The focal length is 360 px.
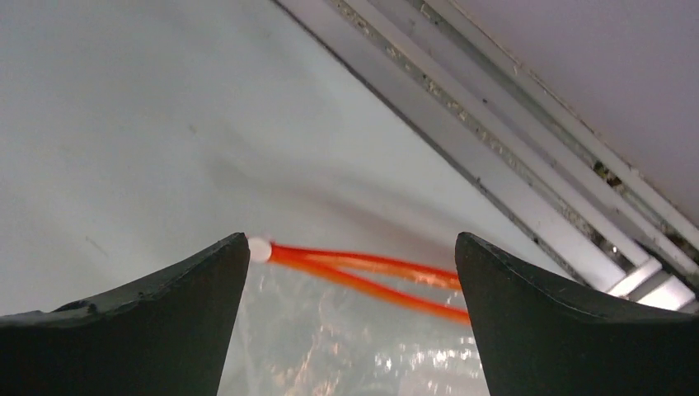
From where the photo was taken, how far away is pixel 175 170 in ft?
0.87

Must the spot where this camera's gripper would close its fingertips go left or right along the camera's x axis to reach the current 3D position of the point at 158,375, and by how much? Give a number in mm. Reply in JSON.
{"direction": "left", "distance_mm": 44}

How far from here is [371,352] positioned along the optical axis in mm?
263

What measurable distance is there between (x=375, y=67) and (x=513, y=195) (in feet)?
0.40

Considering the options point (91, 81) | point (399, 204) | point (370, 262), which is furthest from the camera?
point (91, 81)

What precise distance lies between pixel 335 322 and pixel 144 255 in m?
0.16

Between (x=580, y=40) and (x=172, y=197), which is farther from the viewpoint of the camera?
(x=172, y=197)

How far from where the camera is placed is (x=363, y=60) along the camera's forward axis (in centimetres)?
23.0

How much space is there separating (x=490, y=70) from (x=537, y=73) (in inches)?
1.31

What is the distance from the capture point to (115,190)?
0.914ft

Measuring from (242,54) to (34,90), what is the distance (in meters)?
0.18

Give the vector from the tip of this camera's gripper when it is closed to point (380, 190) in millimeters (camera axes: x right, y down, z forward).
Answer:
(19, -23, 89)

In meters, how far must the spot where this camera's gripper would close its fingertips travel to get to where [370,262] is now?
0.07

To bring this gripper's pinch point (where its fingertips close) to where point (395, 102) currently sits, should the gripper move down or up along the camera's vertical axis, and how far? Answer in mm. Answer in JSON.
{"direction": "up", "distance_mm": 80}

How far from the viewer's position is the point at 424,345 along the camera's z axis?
25.4cm

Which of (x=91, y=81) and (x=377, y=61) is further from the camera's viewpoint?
(x=91, y=81)

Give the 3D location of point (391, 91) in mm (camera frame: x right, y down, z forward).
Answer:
(25, -70, 230)

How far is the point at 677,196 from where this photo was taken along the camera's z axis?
0.23m

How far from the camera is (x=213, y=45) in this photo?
0.24 meters

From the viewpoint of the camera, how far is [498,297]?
0.350 ft

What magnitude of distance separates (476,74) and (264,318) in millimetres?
232

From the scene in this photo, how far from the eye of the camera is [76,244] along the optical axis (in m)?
0.30

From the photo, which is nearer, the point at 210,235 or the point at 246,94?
the point at 246,94

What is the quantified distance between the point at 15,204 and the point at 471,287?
374 millimetres

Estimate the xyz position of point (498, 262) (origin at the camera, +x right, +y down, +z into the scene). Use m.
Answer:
(0.045, 0.019, 0.108)

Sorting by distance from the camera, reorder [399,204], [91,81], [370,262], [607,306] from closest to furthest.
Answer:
[607,306] < [370,262] < [399,204] < [91,81]

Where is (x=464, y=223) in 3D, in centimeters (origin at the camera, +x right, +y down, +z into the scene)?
(7.4, 1.5, 23.2)
